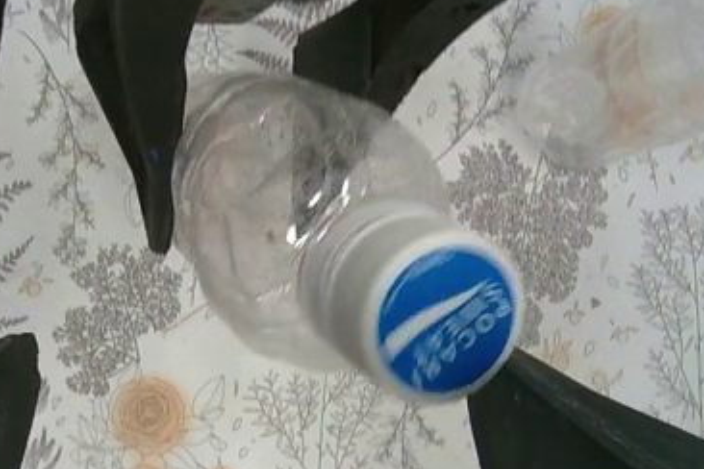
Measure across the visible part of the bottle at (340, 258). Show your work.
Real span ≈ 5.8 cm
Edges: (307, 366), (386, 114)
Apparent span = √((386 − 307)² + (366 − 114)²) = 264 px
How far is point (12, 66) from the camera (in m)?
0.407
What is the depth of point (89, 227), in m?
0.405
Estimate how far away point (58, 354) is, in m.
0.402
